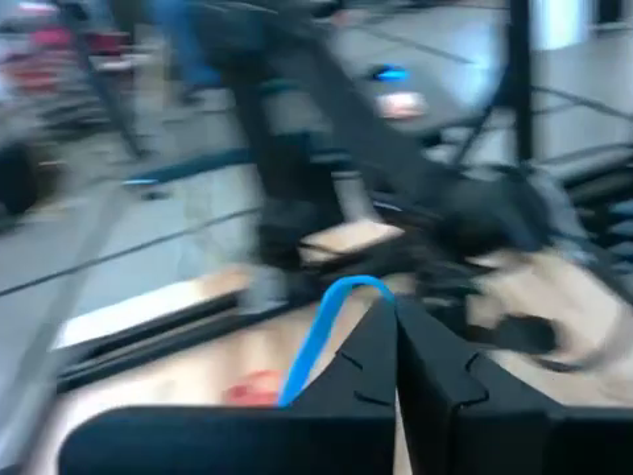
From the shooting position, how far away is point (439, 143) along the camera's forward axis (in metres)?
0.888

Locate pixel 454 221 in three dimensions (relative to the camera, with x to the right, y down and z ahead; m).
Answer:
(0.121, -0.014, 0.364)

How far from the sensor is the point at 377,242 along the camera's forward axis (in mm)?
666

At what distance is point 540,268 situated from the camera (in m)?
0.546

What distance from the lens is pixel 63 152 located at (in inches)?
212.39

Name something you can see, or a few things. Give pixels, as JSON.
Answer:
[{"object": "blue ring", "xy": [326, 330]}]

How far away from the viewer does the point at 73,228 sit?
12.034ft

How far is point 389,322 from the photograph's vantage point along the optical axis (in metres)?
0.089

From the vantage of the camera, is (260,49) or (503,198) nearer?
(503,198)

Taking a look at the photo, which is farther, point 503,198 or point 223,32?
point 223,32

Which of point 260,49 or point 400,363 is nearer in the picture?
point 400,363

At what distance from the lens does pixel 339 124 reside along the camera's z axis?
38.6 centimetres

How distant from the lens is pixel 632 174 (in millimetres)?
619

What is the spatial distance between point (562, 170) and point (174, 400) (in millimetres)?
682

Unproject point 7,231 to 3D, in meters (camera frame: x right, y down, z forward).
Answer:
(-2.731, -0.051, 4.027)

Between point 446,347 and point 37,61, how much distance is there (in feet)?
20.011

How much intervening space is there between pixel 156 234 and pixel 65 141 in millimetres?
3302

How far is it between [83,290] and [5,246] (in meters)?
1.531
